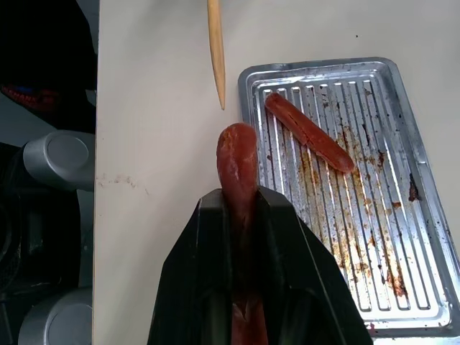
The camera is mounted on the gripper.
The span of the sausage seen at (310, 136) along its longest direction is 91 millimetres.
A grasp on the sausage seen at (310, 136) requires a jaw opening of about 19 millimetres.
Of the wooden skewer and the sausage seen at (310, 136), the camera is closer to the wooden skewer.
